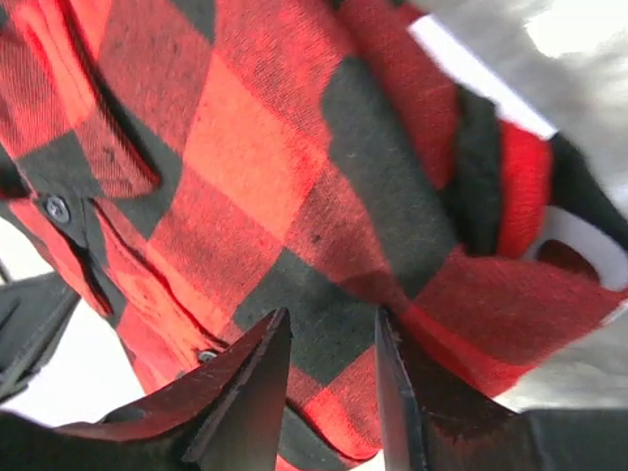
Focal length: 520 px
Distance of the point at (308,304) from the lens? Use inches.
Approximately 5.6 inches.
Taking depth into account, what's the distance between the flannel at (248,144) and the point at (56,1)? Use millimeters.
~73 millimeters
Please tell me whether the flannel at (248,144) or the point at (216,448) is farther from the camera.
The more distant is the flannel at (248,144).
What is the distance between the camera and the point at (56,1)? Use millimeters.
The camera is 150 millimeters from the point at (56,1).
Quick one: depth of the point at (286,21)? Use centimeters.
10.6 centimeters.
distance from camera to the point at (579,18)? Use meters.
It's 0.089 meters away.
